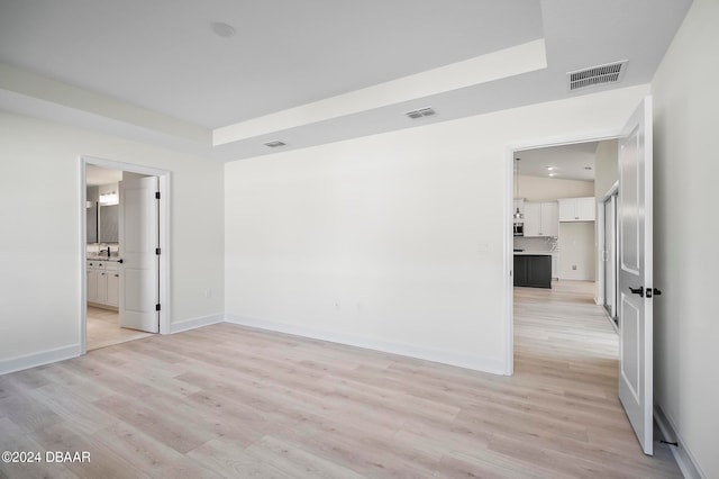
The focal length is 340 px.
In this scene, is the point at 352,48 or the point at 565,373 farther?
the point at 565,373

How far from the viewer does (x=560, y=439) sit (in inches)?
88.8

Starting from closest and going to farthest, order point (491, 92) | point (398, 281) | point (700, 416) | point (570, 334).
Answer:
point (700, 416)
point (491, 92)
point (398, 281)
point (570, 334)

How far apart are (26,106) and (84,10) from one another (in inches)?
68.0

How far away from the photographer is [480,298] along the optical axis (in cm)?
347

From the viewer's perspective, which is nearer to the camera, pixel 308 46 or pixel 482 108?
pixel 308 46

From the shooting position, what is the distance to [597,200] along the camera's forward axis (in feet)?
22.8

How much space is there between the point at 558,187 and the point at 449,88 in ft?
31.3

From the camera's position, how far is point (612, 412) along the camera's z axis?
2611 mm

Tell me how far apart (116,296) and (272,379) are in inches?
174

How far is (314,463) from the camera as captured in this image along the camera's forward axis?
202 cm

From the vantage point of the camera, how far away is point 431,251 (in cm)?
375

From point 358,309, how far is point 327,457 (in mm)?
2235

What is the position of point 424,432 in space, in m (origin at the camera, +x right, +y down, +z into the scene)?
(0.44, 1.32, 2.35)

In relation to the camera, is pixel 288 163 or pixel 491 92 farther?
pixel 288 163

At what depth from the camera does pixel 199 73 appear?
313 cm

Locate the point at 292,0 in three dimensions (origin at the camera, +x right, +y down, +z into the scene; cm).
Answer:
(-42, -151, 218)

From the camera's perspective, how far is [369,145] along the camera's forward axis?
13.8 feet

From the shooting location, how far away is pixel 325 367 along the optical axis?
355cm

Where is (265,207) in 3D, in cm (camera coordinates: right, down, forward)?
(-140, -48, 513)

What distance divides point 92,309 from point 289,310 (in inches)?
168

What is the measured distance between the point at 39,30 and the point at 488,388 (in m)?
4.50

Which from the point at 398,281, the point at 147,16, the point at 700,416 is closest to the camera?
the point at 700,416
